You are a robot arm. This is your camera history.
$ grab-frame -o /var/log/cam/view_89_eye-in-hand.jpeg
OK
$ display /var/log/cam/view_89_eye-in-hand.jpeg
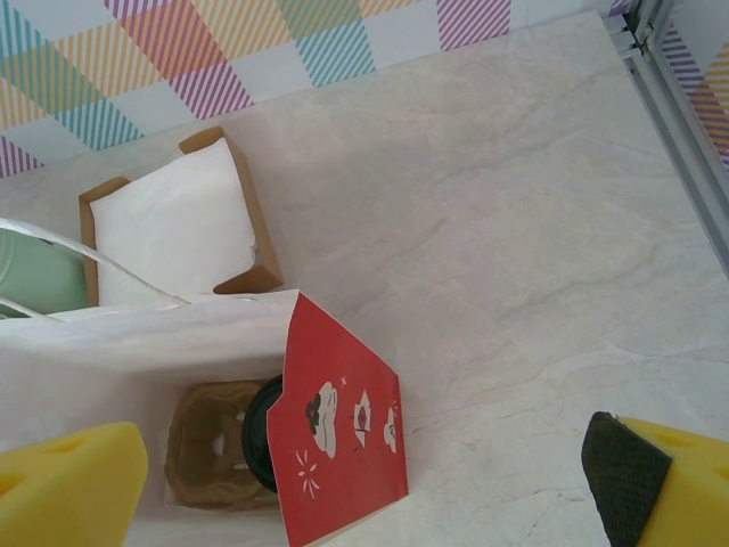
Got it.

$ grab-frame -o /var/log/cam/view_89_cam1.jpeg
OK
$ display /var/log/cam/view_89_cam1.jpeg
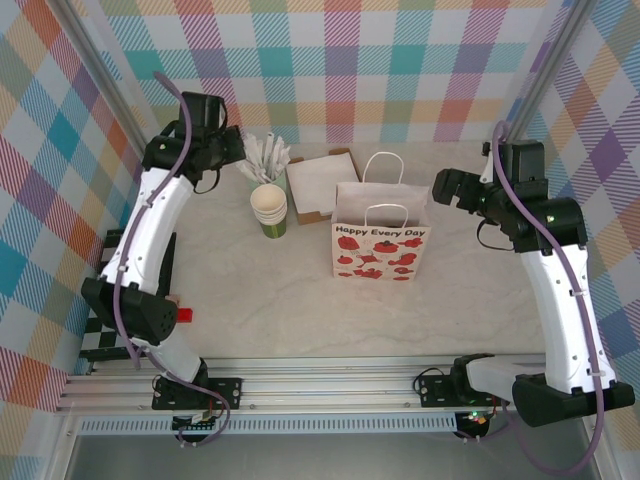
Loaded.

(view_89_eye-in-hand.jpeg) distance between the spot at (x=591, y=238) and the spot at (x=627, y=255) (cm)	3.8
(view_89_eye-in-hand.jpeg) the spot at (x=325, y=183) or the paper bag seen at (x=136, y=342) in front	paper bag seen at (x=136, y=342)
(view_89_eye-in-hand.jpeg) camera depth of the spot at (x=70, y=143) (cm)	65.1
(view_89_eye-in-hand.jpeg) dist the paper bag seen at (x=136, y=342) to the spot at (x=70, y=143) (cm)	51.6
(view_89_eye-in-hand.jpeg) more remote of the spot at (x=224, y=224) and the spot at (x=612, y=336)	spot at (x=224, y=224)
